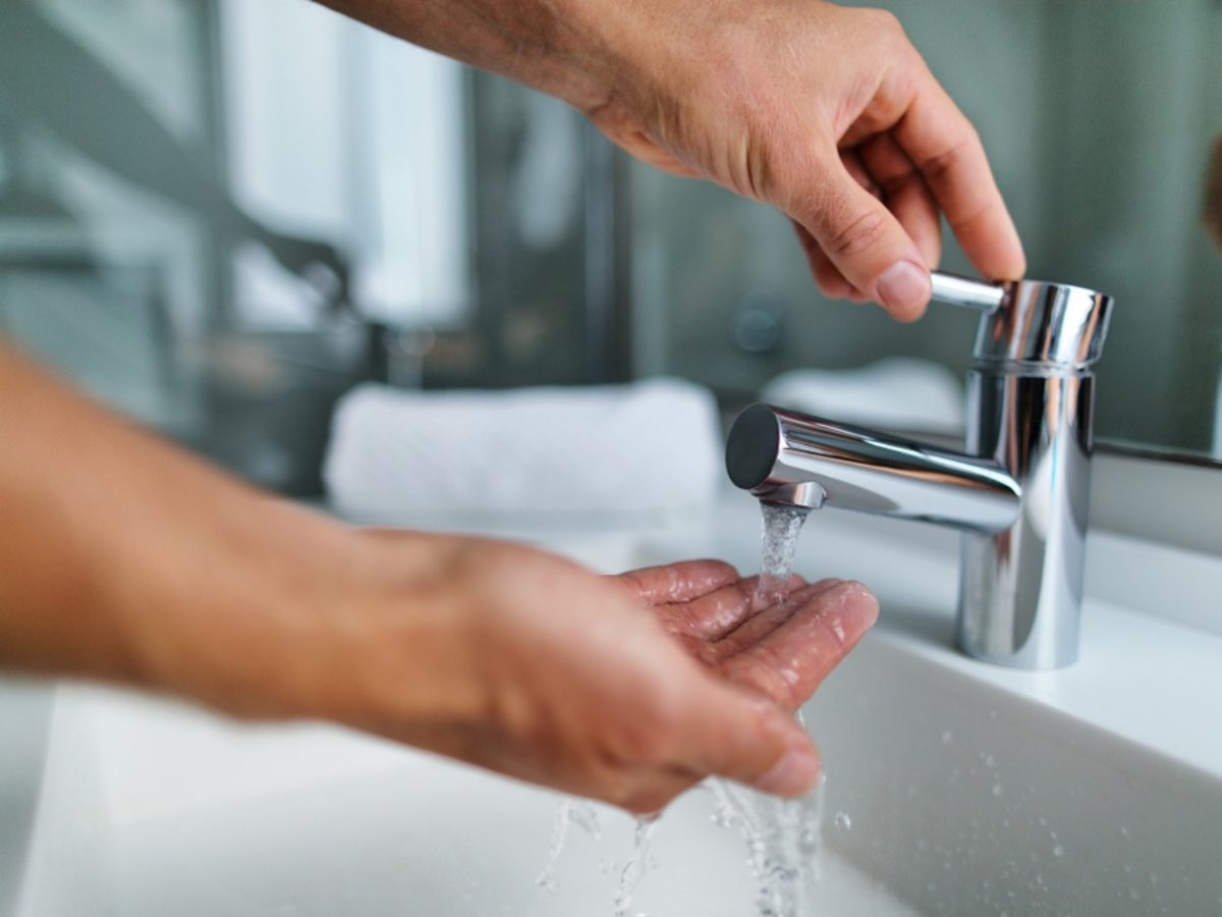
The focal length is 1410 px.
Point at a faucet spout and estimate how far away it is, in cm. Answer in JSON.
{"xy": [866, 471], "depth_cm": 55.0}
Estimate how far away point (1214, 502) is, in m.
0.644
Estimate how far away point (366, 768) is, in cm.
72.3
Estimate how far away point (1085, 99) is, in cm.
72.3
